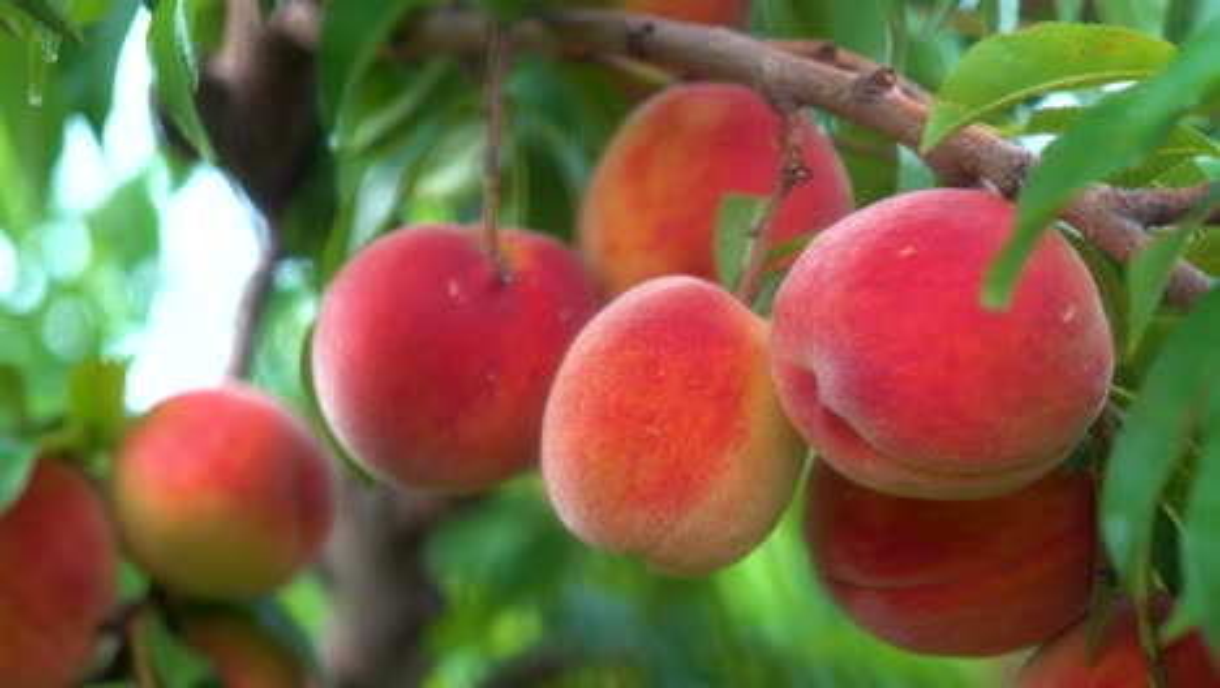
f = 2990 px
depth reading for the green leaf at (1038, 69) (meters): 0.648
depth reading for the thin twig at (493, 144) (meters): 0.785
depth reading for the peach at (939, 350) (meters): 0.609
depth reading for the spot at pixel (465, 14) (meters): 0.880
depth reading for the spot at pixel (275, 457) (meters): 0.921
depth reading for the spot at pixel (853, 27) (meters): 0.810
Euclidean the thin twig at (493, 144)–the green leaf at (1038, 69) (meters): 0.185
line length the peach at (939, 350) to the spot at pixel (275, 457) (meters): 0.357
